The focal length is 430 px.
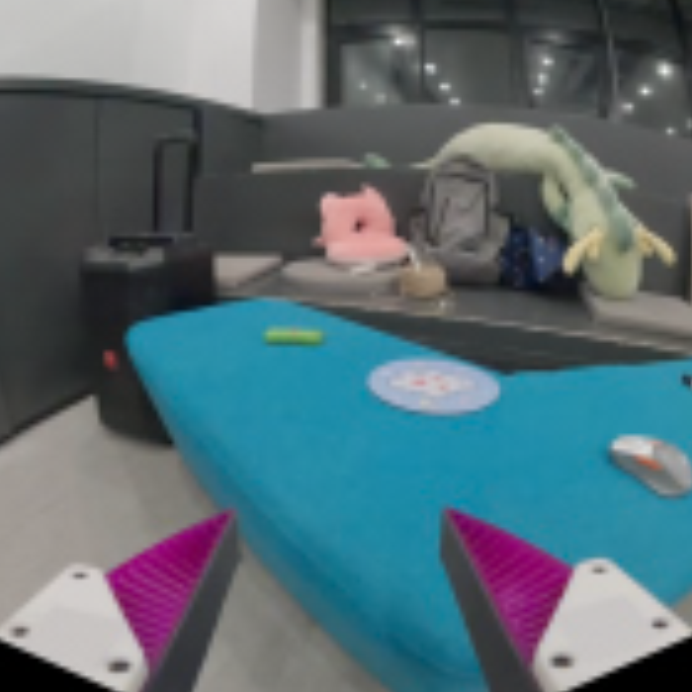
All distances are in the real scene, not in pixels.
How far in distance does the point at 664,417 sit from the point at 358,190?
1371 mm

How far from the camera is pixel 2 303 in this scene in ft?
3.30

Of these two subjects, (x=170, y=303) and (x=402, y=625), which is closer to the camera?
(x=402, y=625)

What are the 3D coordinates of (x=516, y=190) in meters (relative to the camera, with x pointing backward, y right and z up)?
(-1.403, 0.614, 0.562)

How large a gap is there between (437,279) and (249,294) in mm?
556

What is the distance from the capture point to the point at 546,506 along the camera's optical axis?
0.38 meters

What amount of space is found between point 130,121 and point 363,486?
1.62 metres

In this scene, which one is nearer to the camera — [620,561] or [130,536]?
[620,561]

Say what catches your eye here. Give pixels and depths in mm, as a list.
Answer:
- grey sofa (343, 274): 1346 mm
- dark suitcase (145, 299): 992 mm
- mouse (649, 462): 383 mm
- small round pale disc (432, 383): 659 mm
- teal table (383, 472): 444 mm

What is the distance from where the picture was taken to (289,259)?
1.78 metres

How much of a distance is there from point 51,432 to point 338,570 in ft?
4.28

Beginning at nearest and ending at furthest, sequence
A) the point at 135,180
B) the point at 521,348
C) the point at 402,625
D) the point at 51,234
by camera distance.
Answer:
1. the point at 402,625
2. the point at 521,348
3. the point at 51,234
4. the point at 135,180

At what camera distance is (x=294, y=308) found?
3.560 ft

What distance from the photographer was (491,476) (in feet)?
1.40

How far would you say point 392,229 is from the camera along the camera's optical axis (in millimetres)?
1596

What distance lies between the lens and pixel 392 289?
52.78 inches

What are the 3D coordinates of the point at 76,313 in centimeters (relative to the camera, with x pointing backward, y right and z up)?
(-131.9, -95.4, 11.9)

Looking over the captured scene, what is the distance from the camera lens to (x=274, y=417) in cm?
55.7
